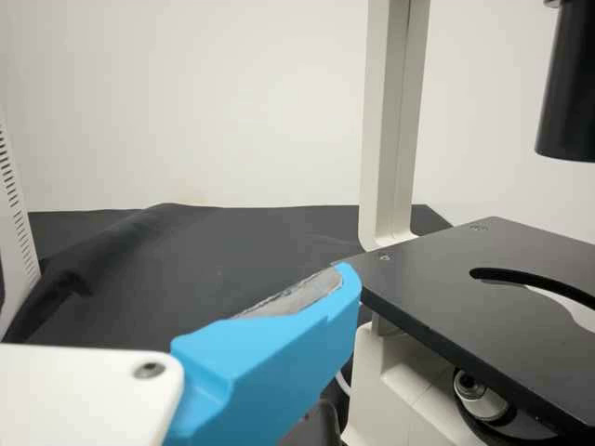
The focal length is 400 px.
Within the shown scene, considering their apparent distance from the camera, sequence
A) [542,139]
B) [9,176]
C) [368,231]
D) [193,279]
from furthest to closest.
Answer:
[193,279] → [9,176] → [368,231] → [542,139]

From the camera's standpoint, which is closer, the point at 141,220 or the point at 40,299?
the point at 40,299

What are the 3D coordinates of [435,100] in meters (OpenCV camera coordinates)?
(0.336, -0.298, 0.998)

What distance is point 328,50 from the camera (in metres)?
1.005

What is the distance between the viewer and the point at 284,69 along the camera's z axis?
102.7 cm

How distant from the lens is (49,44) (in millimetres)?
1042

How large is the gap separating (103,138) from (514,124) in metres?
1.074

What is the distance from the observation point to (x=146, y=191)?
118.7 centimetres

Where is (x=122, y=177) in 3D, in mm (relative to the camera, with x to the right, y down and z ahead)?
(-508, -130, 1176)

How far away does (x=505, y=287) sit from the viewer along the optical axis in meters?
0.256

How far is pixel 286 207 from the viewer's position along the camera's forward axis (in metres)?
1.175

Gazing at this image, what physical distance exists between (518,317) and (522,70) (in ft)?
3.019

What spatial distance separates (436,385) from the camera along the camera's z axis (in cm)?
30.5

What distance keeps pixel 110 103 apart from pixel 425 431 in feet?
3.620

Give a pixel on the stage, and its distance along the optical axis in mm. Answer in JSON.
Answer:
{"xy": [483, 297], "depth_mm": 244}

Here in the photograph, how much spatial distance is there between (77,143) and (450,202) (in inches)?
40.85

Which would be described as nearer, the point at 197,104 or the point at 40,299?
the point at 40,299

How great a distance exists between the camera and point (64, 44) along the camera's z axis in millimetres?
1039
